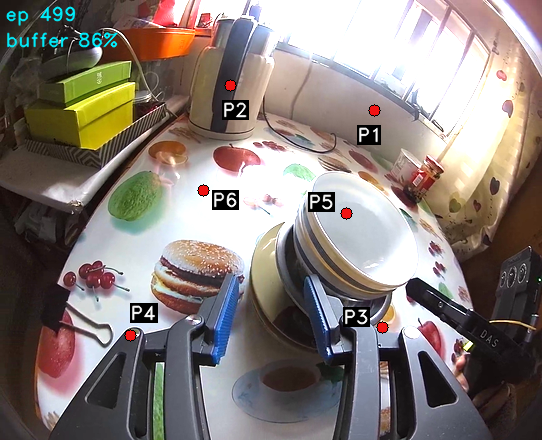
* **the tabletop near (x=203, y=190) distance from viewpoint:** 10.6 inches
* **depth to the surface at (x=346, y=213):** 6.8 inches
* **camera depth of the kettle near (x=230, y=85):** 9.5 inches
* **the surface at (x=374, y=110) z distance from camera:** 20.7 inches
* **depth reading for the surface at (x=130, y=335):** 2.4 inches
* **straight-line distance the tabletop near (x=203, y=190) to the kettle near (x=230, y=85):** 6.2 inches
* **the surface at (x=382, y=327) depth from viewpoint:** 8.5 inches
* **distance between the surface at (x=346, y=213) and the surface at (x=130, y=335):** 6.9 inches
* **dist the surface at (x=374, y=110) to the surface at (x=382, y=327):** 24.3 inches
